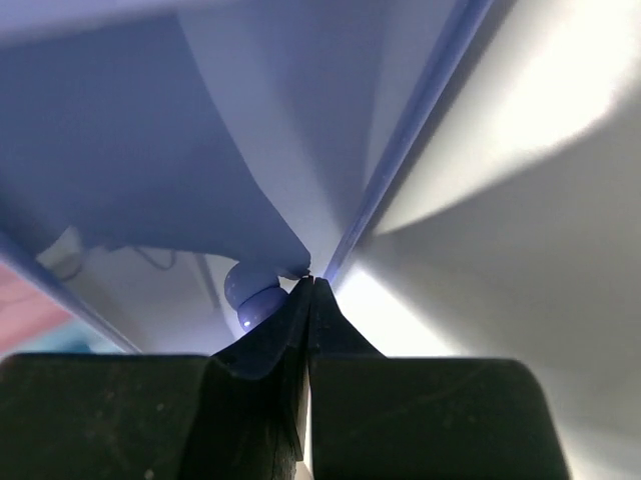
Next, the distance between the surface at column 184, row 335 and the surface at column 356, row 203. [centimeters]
8.0cm.
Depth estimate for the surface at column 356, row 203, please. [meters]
0.124m.
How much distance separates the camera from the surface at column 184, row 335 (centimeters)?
14.3cm.
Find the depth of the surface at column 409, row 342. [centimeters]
15.5cm.
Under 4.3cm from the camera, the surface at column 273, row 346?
No.
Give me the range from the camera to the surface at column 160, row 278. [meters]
0.109m.
